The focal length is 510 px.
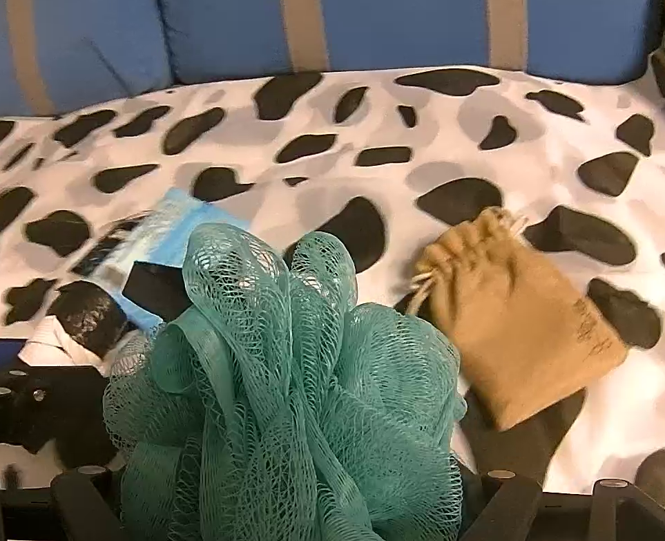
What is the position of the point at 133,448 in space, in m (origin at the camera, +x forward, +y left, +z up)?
(0.102, 0.043, -0.038)

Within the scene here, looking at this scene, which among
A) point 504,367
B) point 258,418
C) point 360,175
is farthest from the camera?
point 360,175

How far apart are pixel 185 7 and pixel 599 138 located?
0.478m

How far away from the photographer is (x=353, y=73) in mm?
553

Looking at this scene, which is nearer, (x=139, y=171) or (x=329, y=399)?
(x=329, y=399)

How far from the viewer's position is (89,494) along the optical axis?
0.078m

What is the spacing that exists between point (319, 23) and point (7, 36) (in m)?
0.431

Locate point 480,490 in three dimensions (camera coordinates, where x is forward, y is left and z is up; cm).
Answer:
(9.8, -3.2, -4.5)

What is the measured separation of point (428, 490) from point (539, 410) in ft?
0.585

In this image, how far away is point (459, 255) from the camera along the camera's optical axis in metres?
0.318

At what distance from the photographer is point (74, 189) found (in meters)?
0.476

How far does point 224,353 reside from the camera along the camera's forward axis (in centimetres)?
9.3

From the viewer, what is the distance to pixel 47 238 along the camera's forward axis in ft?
1.456

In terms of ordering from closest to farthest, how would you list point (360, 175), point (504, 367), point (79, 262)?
point (504, 367), point (79, 262), point (360, 175)

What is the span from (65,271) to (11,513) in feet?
1.258

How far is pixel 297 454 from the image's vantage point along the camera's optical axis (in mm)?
87

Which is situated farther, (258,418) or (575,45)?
(575,45)

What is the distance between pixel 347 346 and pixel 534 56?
517 mm

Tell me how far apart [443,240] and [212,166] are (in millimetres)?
269

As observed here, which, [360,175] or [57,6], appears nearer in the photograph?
[360,175]

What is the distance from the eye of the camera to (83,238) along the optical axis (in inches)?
17.39

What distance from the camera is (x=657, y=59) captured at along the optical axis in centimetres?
43.3

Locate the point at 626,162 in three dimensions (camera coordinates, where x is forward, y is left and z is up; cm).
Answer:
(38.5, -25.1, 9.7)
